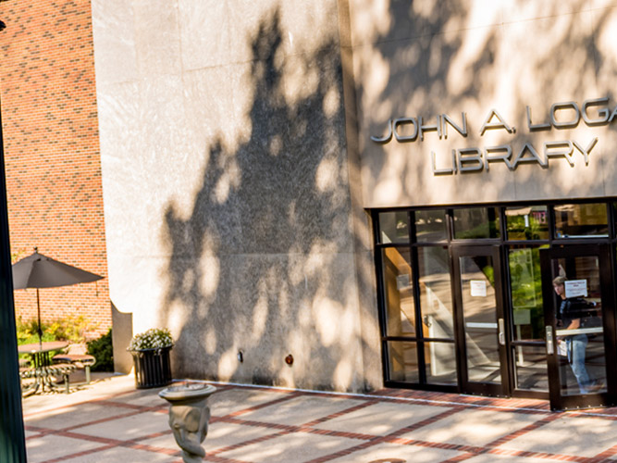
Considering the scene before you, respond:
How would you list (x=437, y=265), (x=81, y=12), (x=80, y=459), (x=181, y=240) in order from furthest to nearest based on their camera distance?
(x=81, y=12) → (x=181, y=240) → (x=437, y=265) → (x=80, y=459)

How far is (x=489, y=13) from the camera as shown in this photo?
42.5 feet

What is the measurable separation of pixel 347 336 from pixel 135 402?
11.4 feet

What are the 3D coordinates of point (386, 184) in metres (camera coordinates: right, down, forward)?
(1.14, -0.68, 14.31)

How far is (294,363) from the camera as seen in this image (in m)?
15.4

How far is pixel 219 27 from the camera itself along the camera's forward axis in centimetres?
1579

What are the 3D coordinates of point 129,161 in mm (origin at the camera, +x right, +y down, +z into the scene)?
(-3071, -1207, 17278)

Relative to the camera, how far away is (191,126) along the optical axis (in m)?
16.3

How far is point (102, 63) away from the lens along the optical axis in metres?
17.6

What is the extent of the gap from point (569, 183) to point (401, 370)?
4111mm

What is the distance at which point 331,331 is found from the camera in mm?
14852

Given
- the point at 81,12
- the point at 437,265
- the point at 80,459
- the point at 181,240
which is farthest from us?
the point at 81,12

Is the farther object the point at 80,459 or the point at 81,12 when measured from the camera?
the point at 81,12

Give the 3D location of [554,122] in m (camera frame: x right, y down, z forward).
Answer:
(3.16, -1.40, 12.40)

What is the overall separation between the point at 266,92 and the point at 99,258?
7.08 m

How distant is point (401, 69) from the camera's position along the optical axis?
1398 cm

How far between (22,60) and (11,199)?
121 inches

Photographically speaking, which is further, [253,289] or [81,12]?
[81,12]

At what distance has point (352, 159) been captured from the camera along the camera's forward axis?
14.5 m

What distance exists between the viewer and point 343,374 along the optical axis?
14.8 m

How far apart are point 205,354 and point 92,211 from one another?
5686 millimetres

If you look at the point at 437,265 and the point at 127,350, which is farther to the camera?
the point at 127,350

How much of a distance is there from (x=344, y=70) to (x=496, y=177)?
2880 millimetres
